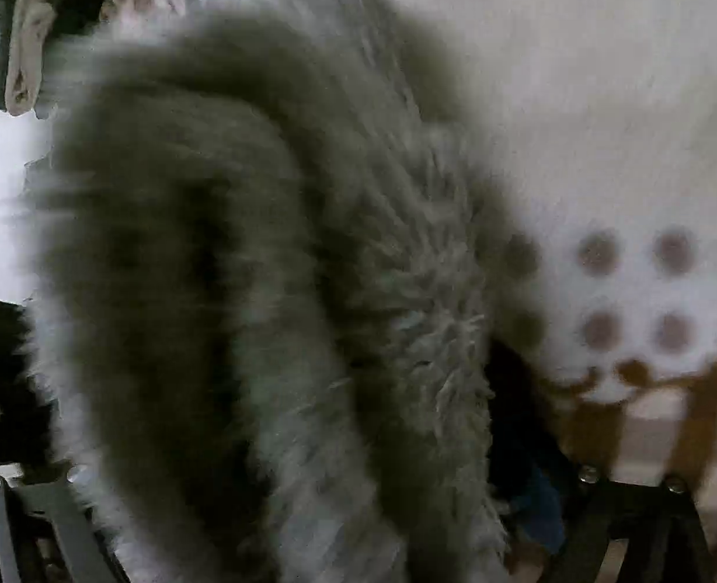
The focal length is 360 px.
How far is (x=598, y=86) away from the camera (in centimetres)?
3.7

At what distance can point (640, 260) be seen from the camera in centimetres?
4.3

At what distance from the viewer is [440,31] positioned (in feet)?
0.158

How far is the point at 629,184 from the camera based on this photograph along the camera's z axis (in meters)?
0.040

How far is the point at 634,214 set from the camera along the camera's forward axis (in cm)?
4.1

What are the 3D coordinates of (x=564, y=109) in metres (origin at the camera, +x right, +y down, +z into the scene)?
(0.031, -0.026, 0.042)

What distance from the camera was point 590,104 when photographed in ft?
0.129

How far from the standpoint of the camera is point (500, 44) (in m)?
0.043

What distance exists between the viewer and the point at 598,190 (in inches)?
1.72

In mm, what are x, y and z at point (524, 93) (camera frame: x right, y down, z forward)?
(26, -30, 45)

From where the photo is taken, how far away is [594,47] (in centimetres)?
3.5

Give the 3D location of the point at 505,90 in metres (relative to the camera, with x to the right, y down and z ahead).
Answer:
(0.023, -0.031, 0.047)
